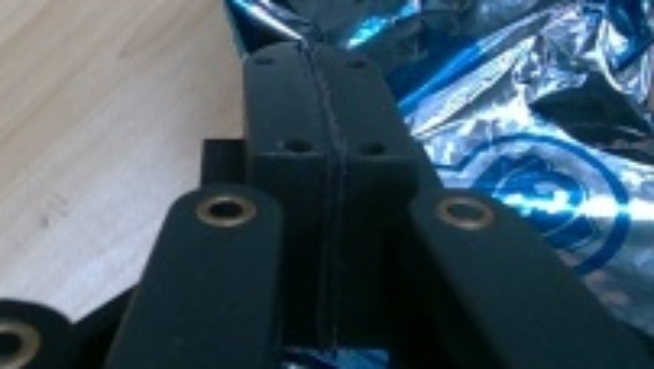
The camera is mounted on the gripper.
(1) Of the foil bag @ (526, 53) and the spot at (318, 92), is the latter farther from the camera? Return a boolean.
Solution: false
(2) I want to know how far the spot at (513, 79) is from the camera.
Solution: 14.4cm
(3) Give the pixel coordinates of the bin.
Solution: bin not found
